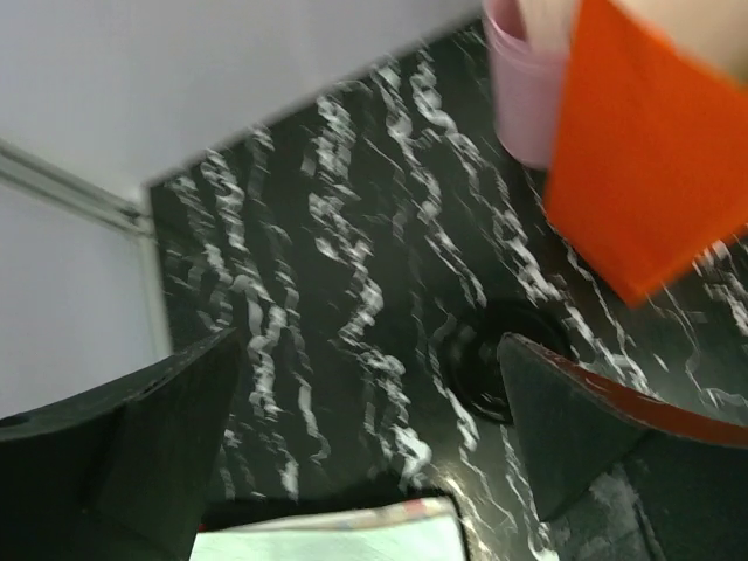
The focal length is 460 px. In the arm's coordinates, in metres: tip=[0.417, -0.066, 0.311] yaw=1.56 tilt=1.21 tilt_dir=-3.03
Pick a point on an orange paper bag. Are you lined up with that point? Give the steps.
Orange paper bag: at (648, 186)
Where the gripper would land if it went straight down: (457, 395)
Gap right in the picture ~ 0.119 m
Gap up in the picture ~ 0.096 m
Picture right, in the arm's axes = (cos(yaw), sin(yaw)) = (cos(1.56), sin(1.56)) = (0.011, 1.000)
Picture up, in the arm's axes = (-sin(yaw), cos(yaw)) = (-1.000, 0.011)
Move = gap right * picture right + gap up * picture up = 0.119 * (0.011, 1.000) + 0.096 * (-1.000, 0.011) = (-0.095, 0.120) m
New position = tip + move = (0.417, -0.066) + (-0.095, 0.120) = (0.322, 0.054) m
Distance to move = sqrt((-0.095)**2 + 0.120**2) = 0.153 m
Lined up (within 0.02 m)? 0.153 >= 0.02, so no
